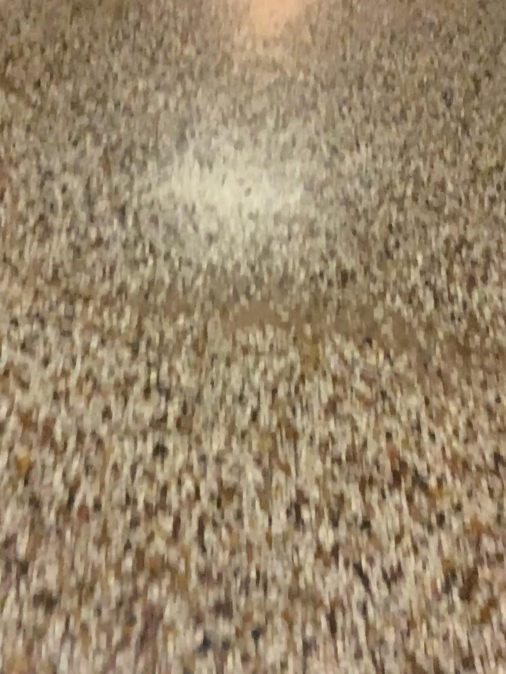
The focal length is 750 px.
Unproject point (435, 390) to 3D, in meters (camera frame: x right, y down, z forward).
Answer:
(0.37, 0.11, 1.53)

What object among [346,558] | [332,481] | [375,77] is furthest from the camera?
[375,77]

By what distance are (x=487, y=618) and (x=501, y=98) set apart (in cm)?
163

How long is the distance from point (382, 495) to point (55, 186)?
39.0 inches

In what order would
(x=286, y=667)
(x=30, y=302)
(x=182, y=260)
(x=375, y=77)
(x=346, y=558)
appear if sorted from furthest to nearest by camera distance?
(x=375, y=77) > (x=182, y=260) > (x=30, y=302) > (x=346, y=558) > (x=286, y=667)

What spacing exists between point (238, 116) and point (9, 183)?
65 centimetres

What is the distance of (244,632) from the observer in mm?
1165

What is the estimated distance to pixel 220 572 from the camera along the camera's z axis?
1.21 meters

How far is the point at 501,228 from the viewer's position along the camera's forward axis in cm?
190

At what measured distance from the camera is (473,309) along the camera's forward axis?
1.70m

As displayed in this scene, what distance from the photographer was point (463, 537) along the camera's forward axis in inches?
52.4

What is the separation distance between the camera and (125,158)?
181 cm

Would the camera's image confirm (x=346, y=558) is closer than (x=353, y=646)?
No

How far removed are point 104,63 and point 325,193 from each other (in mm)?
738

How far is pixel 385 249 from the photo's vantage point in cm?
177

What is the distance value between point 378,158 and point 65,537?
1286 mm

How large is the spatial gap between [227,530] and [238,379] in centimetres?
31

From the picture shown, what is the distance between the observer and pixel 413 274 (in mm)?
1738

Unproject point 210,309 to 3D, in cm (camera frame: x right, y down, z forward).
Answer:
(-9, -6, 156)

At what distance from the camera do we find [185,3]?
2336 millimetres

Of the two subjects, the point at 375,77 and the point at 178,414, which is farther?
the point at 375,77

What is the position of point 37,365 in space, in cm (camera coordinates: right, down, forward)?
(-40, 5, 139)

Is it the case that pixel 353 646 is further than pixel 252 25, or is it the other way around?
pixel 252 25
